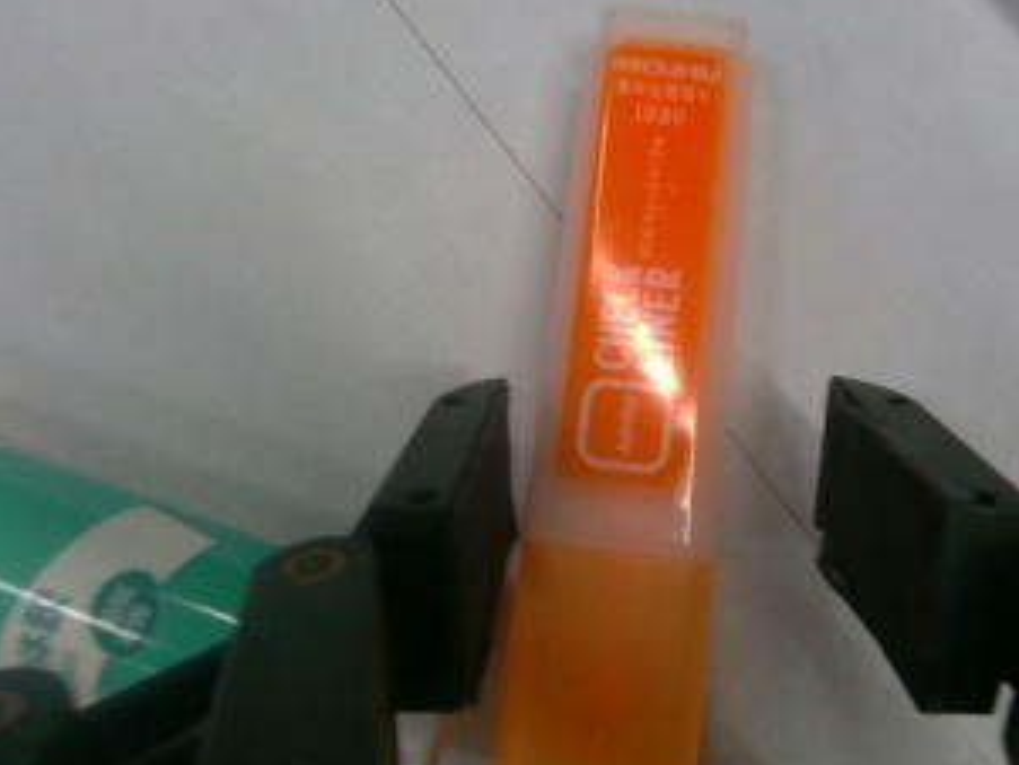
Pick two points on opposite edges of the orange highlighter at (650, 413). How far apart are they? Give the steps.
Physical size ~ 2.3 cm
Endpoints: (545, 404), (717, 419)
Apparent size = sqrt((717 - 545)**2 + (419 - 404)**2) = 173 px
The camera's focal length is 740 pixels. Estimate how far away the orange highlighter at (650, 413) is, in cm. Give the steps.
Distance from the camera = focal length * physical size / apparent size = 740 * 2.3 / 173 = 9.8 cm
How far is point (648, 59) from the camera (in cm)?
10.6
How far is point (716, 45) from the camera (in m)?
0.107
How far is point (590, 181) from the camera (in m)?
0.104
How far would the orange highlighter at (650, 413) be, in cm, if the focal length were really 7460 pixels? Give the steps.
Distance from the camera = focal length * physical size / apparent size = 7460 * 2.3 / 173 = 99.2 cm
